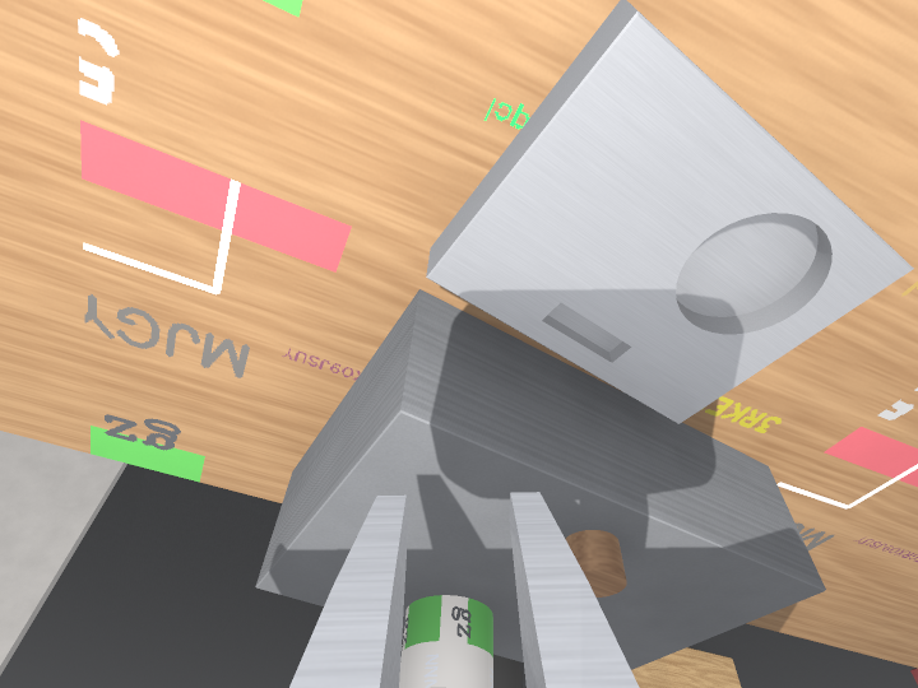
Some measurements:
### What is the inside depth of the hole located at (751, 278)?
0.8 centimetres.

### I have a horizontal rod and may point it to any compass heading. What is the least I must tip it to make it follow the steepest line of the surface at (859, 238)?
0°.

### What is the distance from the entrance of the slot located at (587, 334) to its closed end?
0.5 centimetres.

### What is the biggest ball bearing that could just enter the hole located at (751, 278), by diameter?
3.9 centimetres.

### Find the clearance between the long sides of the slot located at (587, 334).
0.8 centimetres.

